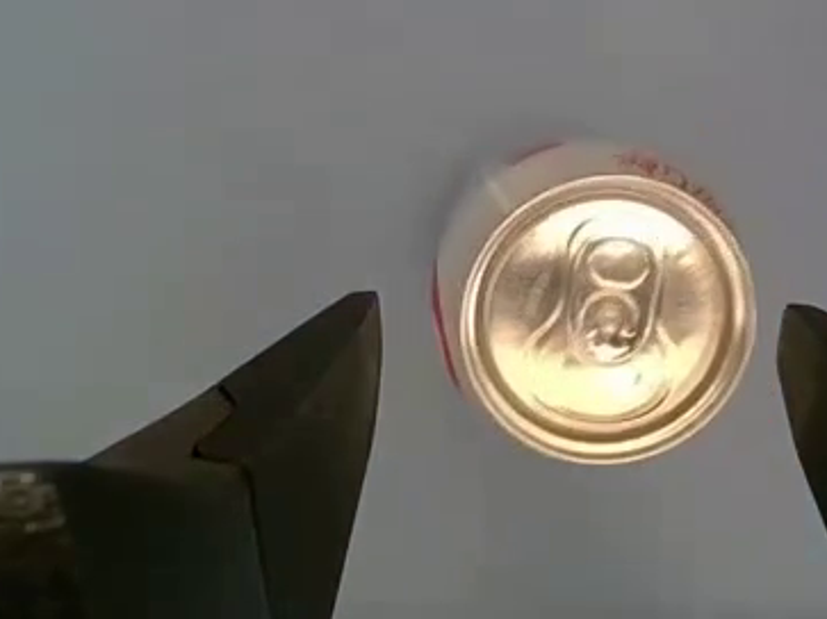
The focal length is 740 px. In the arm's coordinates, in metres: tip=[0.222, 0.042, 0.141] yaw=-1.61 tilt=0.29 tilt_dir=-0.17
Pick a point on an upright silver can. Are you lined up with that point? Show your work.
Upright silver can: at (586, 301)
Spot straight below the gripper: (576, 309)
Offset right in the picture ≈ 0.002 m
Offset up in the picture ≈ 0.002 m
Picture right, in the arm's axes = (cos(yaw), sin(yaw)) = (cos(-1.61), sin(-1.61)) = (-0.039, -0.999)
Picture up, in the arm's axes = (-sin(yaw), cos(yaw)) = (0.999, -0.039)
Move = offset right * picture right + offset up * picture up = 0.002 * (-0.039, -0.999) + 0.002 * (0.999, -0.039) = (0.002, -0.002) m
Goal = tip + move = (0.222, 0.042) + (0.002, -0.002) = (0.224, 0.040) m
Length of the move = sqrt(0.002^2 + (-0.002)^2) = 0.003 m
Lined up (within 0.02 m)? 0.003 < 0.02, so yes
